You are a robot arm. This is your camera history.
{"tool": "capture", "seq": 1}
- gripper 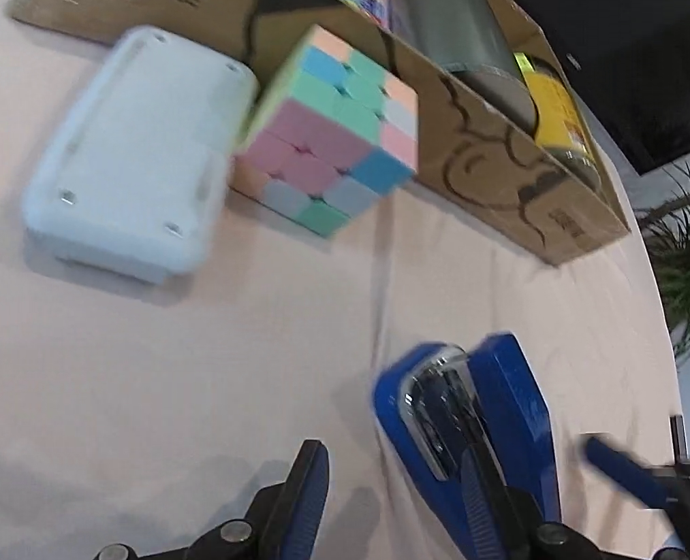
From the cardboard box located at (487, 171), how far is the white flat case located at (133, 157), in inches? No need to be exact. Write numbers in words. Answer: Seven inches
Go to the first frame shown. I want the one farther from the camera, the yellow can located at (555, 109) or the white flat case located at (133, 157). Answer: The yellow can
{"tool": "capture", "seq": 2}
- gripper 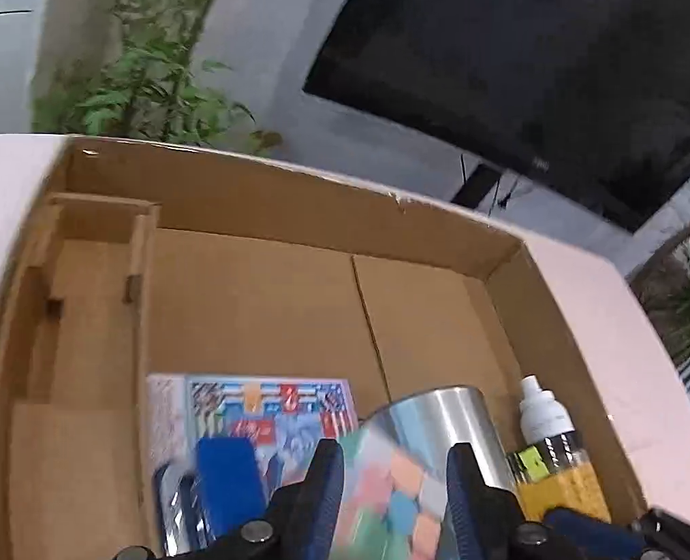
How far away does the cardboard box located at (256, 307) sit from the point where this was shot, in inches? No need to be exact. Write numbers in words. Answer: Twelve inches
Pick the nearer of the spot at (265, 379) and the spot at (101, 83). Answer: The spot at (265, 379)
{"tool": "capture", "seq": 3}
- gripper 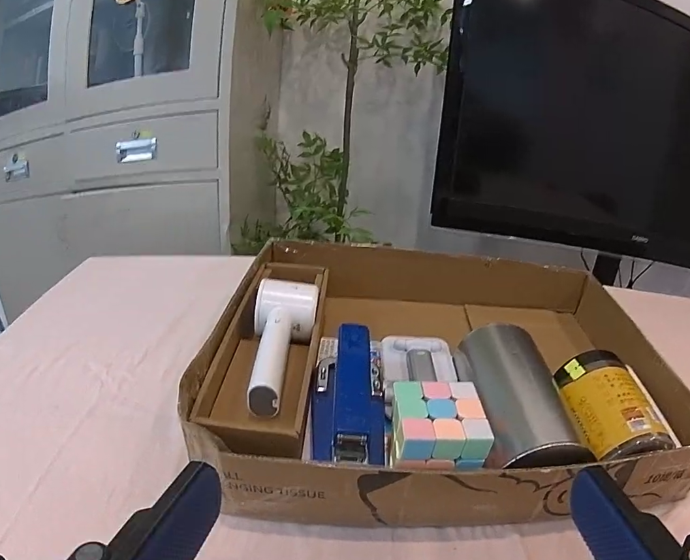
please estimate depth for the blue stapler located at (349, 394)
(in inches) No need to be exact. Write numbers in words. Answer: Eleven inches
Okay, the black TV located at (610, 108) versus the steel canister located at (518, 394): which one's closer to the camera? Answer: The steel canister
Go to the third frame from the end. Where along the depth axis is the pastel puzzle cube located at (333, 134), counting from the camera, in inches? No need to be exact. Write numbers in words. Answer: Five inches
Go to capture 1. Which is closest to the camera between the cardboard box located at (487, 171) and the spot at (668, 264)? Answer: The cardboard box located at (487, 171)
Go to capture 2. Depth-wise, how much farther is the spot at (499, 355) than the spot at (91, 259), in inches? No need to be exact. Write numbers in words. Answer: Six inches
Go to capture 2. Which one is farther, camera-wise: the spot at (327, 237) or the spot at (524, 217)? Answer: The spot at (524, 217)
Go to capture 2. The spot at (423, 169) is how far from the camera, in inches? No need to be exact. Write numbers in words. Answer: Forty-three inches
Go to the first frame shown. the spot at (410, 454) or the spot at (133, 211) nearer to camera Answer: The spot at (133, 211)
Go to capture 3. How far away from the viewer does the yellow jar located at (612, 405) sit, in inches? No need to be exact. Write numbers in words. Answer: Ten inches
